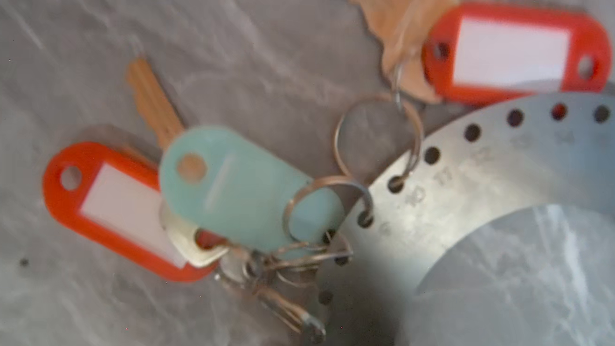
Input: Using the red-tagged key at (499, 51) as the origin, is the red tag at (101, 188) up or down along the image's vertical axis?
Output: down
Input: In the frame, is the red-tagged key at (499, 51) to the right or to the left of the red tag at (101, 188)?
Output: right
